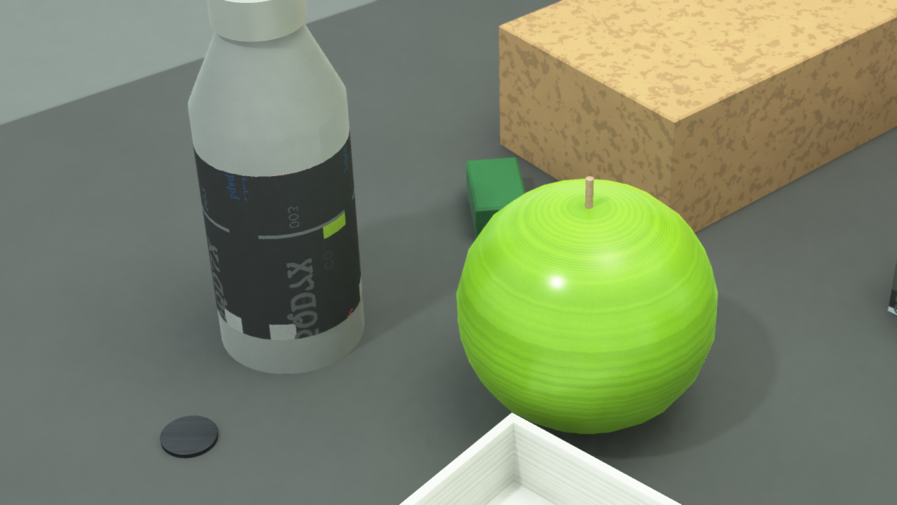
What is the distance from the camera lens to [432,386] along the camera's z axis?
52.8 centimetres

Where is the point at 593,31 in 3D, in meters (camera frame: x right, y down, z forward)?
(0.057, -0.087, 0.612)

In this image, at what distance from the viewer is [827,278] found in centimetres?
57.0

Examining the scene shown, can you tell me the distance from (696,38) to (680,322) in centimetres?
17.5

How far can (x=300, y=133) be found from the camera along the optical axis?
0.48 m

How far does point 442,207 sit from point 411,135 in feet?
0.19

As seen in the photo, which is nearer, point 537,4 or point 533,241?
point 533,241

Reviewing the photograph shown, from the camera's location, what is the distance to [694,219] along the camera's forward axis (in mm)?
591

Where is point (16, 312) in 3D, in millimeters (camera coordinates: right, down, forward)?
(-157, 22, 568)

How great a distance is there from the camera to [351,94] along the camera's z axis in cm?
69.0

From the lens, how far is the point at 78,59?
2.46 m

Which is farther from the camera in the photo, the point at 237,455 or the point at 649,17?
the point at 649,17

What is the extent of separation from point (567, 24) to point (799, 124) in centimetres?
9.8

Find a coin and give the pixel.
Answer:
(189, 436)

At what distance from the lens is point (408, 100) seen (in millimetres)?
684

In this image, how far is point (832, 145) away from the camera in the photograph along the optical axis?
0.63m

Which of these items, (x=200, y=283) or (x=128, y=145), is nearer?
(x=200, y=283)

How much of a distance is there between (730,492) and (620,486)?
0.05 m
